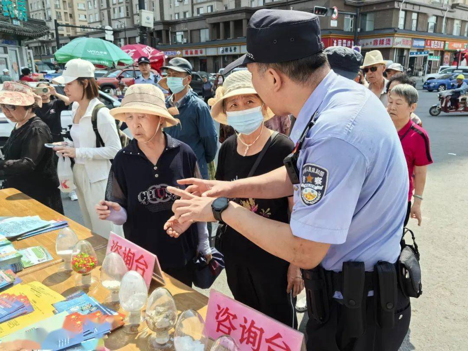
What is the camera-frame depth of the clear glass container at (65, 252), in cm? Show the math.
Opposite edges: (69, 227), (59, 271)
Real span across the line of sight ~ 24.6 cm
Span in the image = sqrt((69 - 59)**2 + (271 - 227)**2) = 45 px
Focal length ~ 340 px
Distance = focal length * real span / span in the image = 340 * 24.6 / 45 = 185.9 cm
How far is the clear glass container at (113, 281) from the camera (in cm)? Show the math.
Opposite edges: (120, 255), (105, 303)
Real span across the line of sight ~ 22.9 cm
Span in the image = sqrt((120 - 105)**2 + (303 - 255)**2) = 50 px
Distance = focal length * real span / span in the image = 340 * 22.9 / 50 = 155.7 cm
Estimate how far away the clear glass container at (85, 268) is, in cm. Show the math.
Opposite edges: (86, 240), (81, 287)
Real span across the line of sight ~ 23.4 cm
Span in the image = sqrt((86 - 81)**2 + (287 - 240)**2) = 47 px
Distance = focal length * real span / span in the image = 340 * 23.4 / 47 = 169.3 cm
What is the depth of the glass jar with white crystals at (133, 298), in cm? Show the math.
Opposite edges: (133, 270), (133, 333)
Real span across the line of sight ~ 25.5 cm
Span in the image = 333 - 270 = 63 px
Distance = focal length * real span / span in the image = 340 * 25.5 / 63 = 137.6 cm
